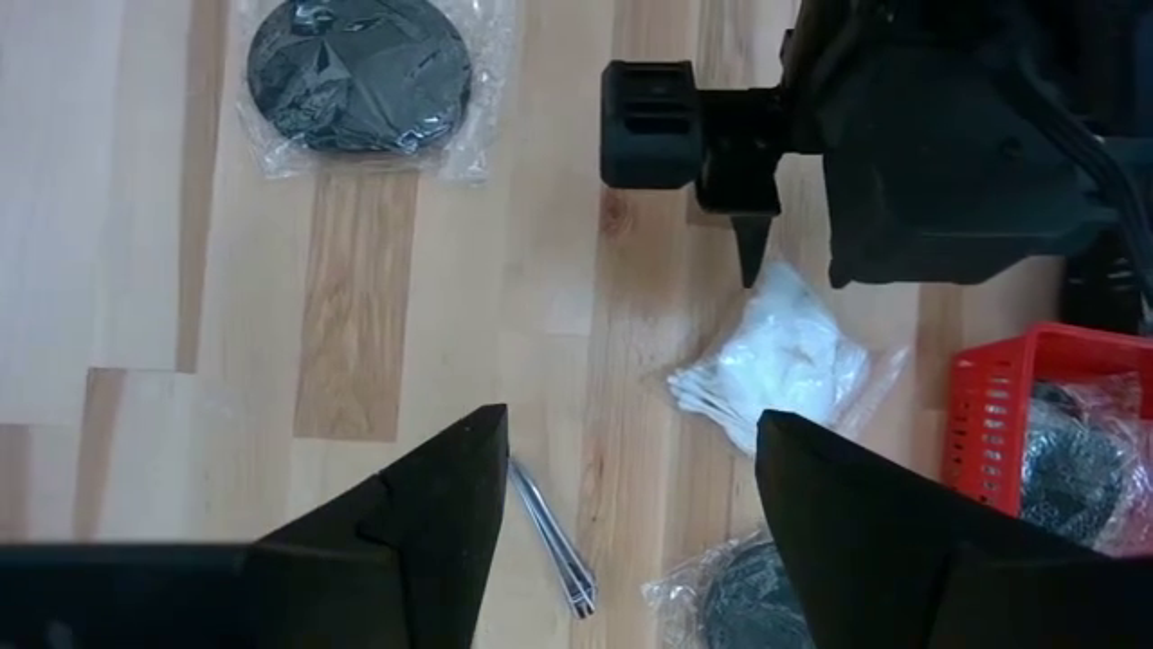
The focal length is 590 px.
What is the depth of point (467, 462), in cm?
8.0
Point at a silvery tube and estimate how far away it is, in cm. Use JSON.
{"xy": [550, 530], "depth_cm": 27.5}
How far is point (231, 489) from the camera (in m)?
0.260
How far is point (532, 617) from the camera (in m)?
0.278
